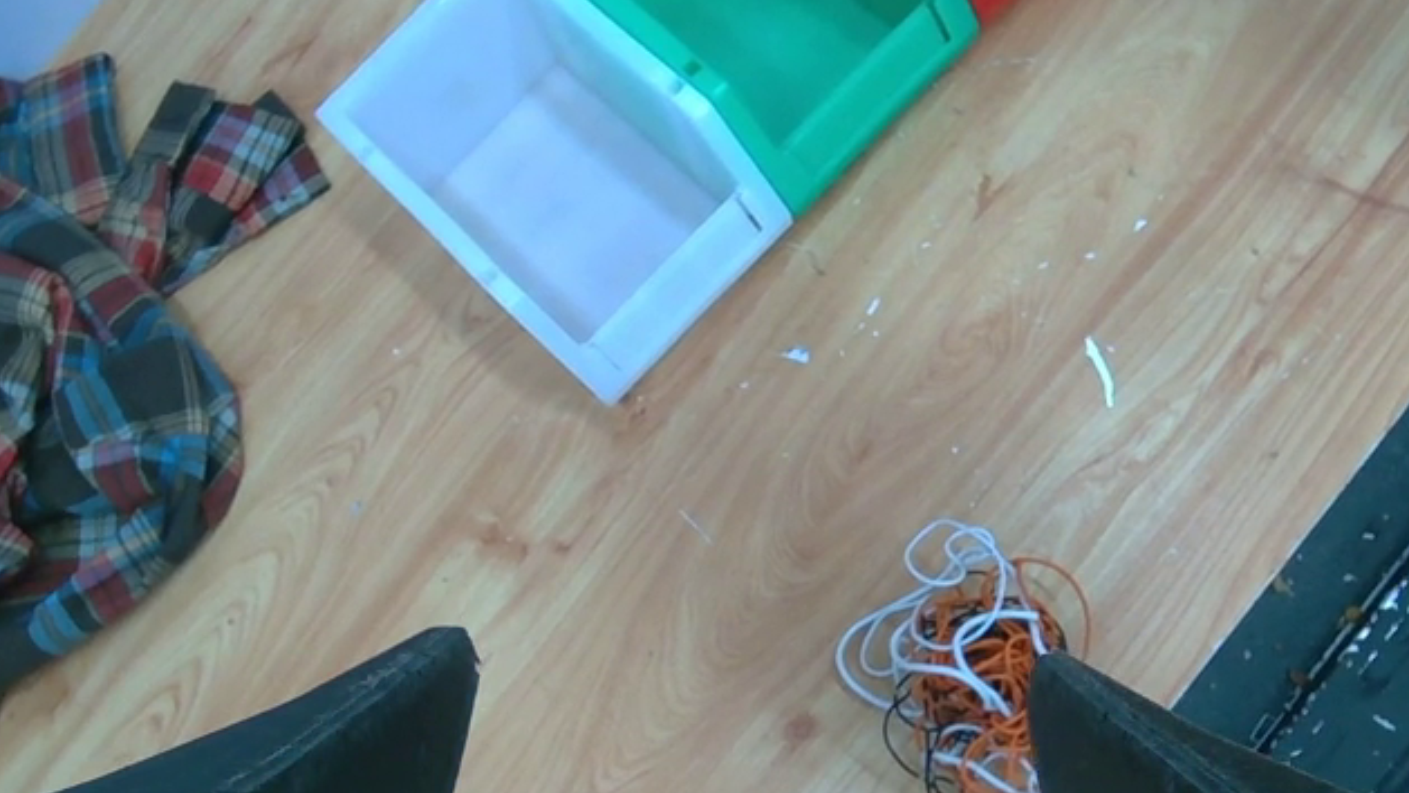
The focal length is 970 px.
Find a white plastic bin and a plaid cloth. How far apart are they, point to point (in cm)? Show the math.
White plastic bin: pixel (572, 171), depth ≈ 49.1 cm
Plaid cloth: pixel (12, 406), depth ≈ 49.2 cm
Gap across the image ≈ 31.3 cm
Depth gap = 49.2 − 49.1 = 0.1 cm
Distance = √(gap across the image² + depth gap²) = √(31.3² + 0.1²) = 31.3 cm
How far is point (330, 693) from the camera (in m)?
0.11
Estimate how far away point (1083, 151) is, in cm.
44.9
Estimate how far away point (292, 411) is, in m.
0.50
